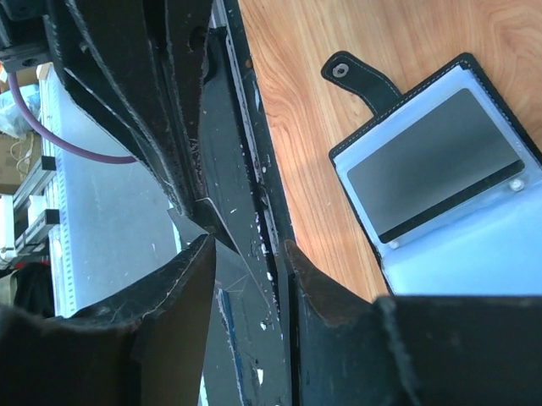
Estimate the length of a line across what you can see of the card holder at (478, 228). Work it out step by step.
True size ≈ 10.1 cm
Opposite edges: (380, 263), (539, 150)
Apparent size = √((539 - 380)² + (263 - 150)²) = 195 px
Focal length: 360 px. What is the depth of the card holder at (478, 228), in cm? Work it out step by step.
Depth = focal length × true size / apparent size = 360 × 10.1 / 195 = 18.6 cm
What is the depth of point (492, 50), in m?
0.193
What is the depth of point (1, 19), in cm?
12.8
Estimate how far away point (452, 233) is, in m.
0.197
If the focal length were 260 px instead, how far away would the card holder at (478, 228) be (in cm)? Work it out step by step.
Depth = focal length × true size / apparent size = 260 × 10.1 / 195 = 13.5 cm
